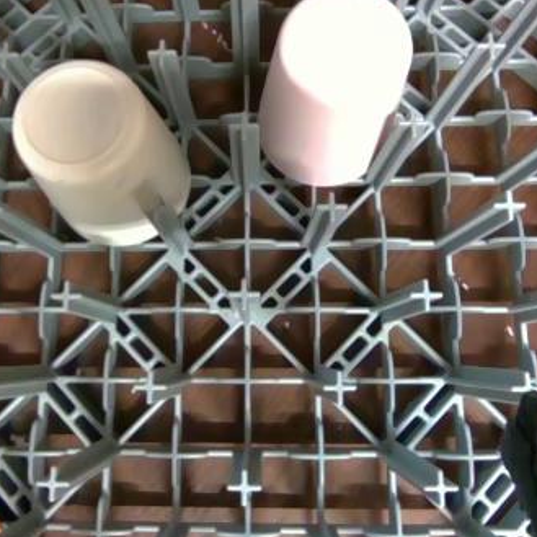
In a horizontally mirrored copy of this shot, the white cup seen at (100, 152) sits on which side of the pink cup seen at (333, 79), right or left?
right
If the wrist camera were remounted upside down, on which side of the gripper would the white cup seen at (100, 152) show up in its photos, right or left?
right
